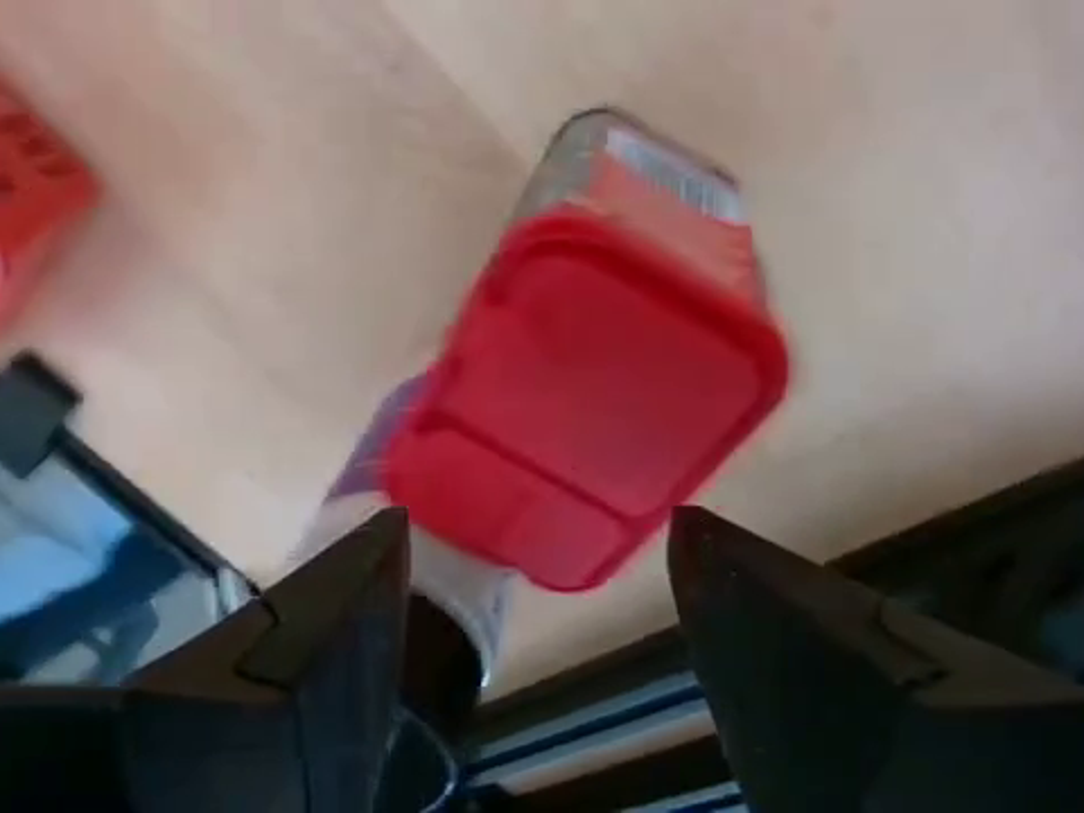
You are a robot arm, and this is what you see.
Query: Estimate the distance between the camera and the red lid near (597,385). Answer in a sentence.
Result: The camera is 10.9 cm from the red lid near (597,385).
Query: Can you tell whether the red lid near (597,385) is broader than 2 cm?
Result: yep
